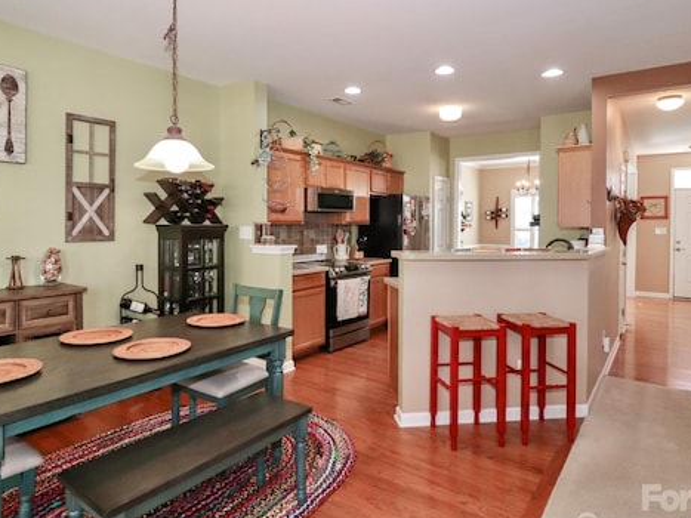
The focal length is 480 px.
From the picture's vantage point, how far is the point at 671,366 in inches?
186

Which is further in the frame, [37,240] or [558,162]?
[558,162]

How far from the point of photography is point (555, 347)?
3.45 metres

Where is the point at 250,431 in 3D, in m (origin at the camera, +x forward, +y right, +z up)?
(2.04, -0.41, -0.74)

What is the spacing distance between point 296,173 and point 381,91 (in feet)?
3.84

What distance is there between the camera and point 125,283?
3.86 meters

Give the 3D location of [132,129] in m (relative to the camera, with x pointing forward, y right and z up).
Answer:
(3.86, -1.76, 1.07)

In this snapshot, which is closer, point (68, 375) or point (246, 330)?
point (68, 375)

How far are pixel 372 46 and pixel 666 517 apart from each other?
3.30 metres

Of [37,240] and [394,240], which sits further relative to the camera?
[394,240]

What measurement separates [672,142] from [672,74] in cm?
420

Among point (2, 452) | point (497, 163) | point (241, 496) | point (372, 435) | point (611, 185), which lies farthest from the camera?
point (497, 163)

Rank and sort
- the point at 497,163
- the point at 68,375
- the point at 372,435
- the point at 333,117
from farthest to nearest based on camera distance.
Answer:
the point at 497,163
the point at 333,117
the point at 372,435
the point at 68,375

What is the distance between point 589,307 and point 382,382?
1706 mm

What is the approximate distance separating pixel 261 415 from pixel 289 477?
1.84ft

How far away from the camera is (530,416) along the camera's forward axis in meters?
3.44

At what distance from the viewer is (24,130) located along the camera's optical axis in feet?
10.5

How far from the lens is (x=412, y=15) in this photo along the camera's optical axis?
305cm

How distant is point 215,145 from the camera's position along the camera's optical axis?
4.55m

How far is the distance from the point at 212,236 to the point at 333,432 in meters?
2.06

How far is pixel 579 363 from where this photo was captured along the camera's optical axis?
11.4ft

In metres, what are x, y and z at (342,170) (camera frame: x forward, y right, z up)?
(5.62, -0.04, 1.03)

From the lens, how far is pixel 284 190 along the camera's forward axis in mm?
4840
